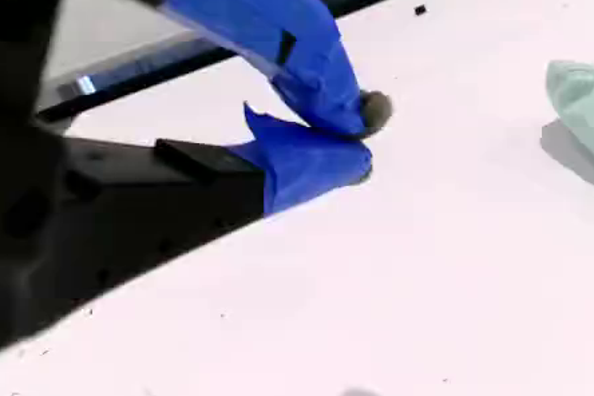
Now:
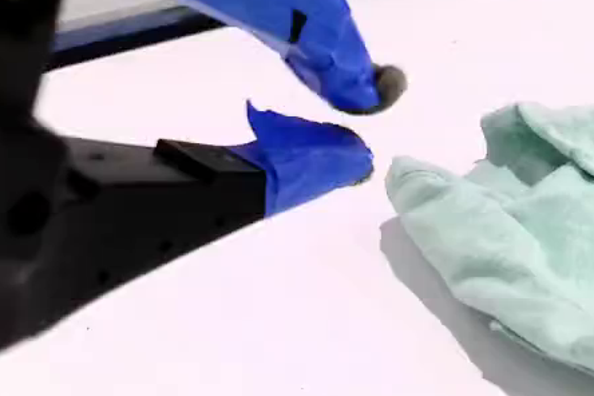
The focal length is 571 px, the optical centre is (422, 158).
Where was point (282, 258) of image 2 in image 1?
[405, 239]
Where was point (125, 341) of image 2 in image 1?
[260, 326]
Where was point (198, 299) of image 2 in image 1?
[326, 282]
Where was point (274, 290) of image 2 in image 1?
[401, 271]
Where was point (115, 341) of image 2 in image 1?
[251, 326]
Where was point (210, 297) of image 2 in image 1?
[337, 280]
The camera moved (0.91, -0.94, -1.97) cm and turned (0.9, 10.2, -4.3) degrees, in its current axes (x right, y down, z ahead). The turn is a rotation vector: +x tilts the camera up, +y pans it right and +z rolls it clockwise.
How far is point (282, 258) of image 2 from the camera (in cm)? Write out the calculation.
Match in image 1: (405, 239)
Lens distortion: too large to triangulate
Estimated depth ~ 23.8 cm
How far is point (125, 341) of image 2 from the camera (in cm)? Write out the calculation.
Match in image 1: (260, 326)
Lens distortion: too large to triangulate
Estimated depth ~ 20.2 cm
